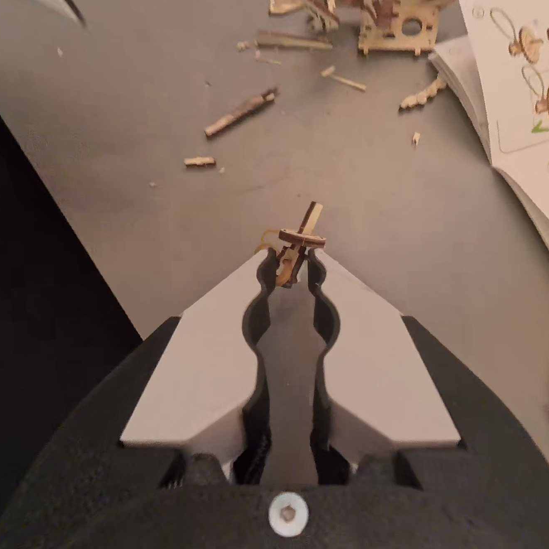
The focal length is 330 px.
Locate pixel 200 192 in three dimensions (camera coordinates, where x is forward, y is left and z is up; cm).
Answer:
(20.4, 4.3, 4.9)

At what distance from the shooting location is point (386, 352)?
8.0 cm

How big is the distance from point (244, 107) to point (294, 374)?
0.541ft

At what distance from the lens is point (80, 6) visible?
0.914 ft

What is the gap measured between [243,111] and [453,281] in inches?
6.32

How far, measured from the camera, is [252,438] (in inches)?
2.92

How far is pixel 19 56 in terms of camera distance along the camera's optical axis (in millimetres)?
266

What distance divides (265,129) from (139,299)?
0.421 ft

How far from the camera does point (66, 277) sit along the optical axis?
0.20 m

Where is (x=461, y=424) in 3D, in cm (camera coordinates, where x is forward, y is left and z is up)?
(6.3, -3.8, -3.0)

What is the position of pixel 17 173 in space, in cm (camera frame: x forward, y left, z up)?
(23.1, 16.6, 6.5)

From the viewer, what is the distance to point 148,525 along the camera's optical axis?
0.158 ft

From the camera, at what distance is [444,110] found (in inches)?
7.88

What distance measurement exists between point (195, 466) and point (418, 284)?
5.61 inches

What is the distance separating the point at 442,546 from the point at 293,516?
0.071ft

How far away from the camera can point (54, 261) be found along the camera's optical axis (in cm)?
20.8

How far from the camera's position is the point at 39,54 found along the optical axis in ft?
0.87
